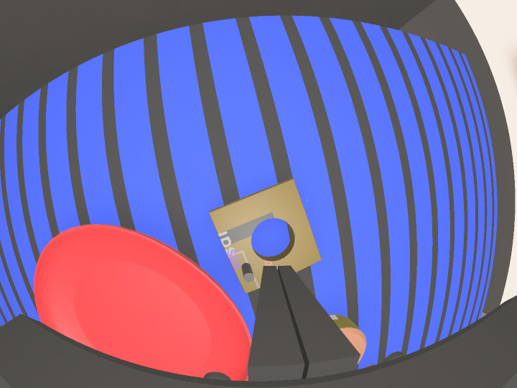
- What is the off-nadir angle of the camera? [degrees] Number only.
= 9
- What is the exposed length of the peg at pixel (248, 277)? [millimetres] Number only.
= 21
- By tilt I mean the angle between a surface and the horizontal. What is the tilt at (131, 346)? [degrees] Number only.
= 0
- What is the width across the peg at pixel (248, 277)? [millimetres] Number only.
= 8
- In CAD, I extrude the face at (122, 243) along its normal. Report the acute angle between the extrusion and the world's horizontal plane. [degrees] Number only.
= 64
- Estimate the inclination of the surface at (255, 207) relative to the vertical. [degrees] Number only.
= 90
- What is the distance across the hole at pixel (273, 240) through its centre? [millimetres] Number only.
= 36
